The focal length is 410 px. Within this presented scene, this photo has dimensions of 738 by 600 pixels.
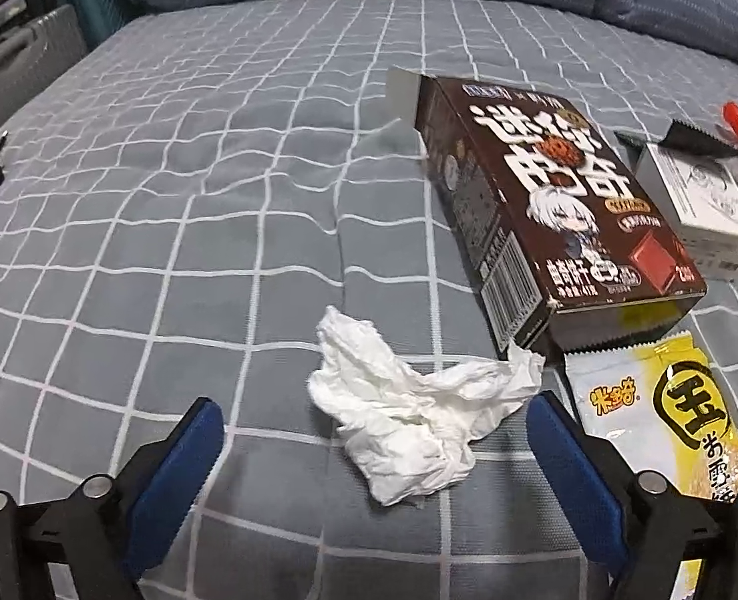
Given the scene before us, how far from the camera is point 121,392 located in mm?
156

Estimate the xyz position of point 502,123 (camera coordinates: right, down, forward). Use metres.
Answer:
(0.062, -0.082, 0.172)

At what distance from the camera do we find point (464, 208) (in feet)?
0.582

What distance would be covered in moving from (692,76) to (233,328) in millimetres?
713

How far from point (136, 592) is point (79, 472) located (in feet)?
0.421

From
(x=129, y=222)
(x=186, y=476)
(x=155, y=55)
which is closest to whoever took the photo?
(x=186, y=476)

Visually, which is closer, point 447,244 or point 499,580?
point 499,580

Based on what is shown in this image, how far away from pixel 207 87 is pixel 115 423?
0.334 metres

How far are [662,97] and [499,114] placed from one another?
0.335m

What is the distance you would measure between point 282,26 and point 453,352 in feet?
1.816

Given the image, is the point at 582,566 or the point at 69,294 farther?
the point at 69,294

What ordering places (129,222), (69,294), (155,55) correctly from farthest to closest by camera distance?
(155,55) → (129,222) → (69,294)

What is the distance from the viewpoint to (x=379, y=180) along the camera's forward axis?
0.738 ft

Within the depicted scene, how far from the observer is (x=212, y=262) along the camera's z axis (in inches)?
7.70

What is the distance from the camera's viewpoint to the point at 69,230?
21.5 centimetres

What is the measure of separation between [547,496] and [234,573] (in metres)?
0.113

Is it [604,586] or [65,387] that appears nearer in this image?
[604,586]

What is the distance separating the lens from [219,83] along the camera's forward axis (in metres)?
0.348

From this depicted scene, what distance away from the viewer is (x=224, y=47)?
1.465 feet

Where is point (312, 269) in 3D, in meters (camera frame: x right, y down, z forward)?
(-0.026, -0.014, 0.184)

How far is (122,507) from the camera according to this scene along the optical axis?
63 millimetres

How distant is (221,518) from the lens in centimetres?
12.8

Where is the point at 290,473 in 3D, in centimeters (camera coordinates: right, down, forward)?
(-2.8, 6.2, 13.5)
